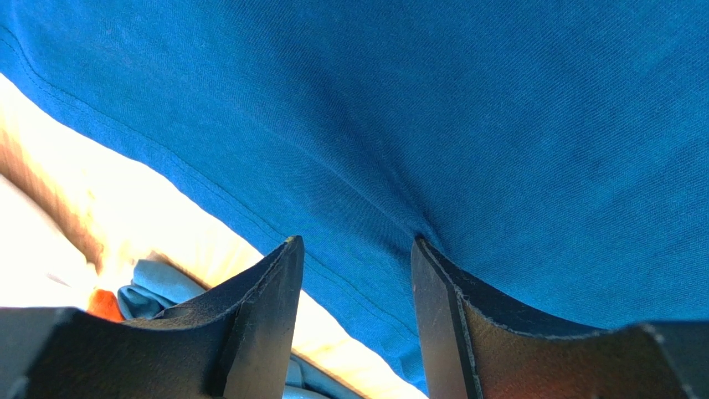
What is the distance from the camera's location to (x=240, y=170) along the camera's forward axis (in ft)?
0.58

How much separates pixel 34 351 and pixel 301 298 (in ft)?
0.62

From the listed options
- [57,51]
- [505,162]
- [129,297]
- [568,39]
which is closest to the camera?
[568,39]

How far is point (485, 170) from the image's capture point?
126 millimetres

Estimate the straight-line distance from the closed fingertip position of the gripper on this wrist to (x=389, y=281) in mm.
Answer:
37

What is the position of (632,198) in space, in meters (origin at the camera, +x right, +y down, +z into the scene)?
(0.087, -0.001, 0.113)

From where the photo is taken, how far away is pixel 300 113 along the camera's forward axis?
5.44 inches

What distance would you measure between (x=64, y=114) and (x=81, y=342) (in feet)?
0.73

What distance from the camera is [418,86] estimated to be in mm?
118

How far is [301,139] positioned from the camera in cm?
14.5

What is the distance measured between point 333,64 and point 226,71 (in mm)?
45

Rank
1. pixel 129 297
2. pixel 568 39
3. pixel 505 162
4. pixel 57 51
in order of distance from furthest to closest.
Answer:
1. pixel 129 297
2. pixel 57 51
3. pixel 505 162
4. pixel 568 39

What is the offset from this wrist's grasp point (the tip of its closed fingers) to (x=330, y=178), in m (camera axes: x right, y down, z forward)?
(-0.012, -0.030, 0.005)

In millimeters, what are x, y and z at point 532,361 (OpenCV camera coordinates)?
(23, 21, 48)

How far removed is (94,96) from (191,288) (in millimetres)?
133

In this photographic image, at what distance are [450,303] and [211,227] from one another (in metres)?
0.16

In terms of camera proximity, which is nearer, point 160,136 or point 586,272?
point 586,272

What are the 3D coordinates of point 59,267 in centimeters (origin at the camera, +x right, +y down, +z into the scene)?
(-23.4, 5.0, 27.8)

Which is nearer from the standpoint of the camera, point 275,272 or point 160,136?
point 275,272

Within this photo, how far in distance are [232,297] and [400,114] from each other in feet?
0.27

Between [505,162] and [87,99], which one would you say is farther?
[87,99]

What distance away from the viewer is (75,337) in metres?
0.04

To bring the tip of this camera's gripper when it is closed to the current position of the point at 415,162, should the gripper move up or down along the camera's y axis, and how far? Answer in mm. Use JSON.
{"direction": "up", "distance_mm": 34}

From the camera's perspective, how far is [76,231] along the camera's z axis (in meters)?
0.29

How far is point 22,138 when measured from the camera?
23.8 centimetres

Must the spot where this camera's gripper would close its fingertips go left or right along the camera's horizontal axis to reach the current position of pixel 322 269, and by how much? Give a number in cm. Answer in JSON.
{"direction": "left", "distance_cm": 1.9}

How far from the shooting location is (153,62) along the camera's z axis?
0.15 m
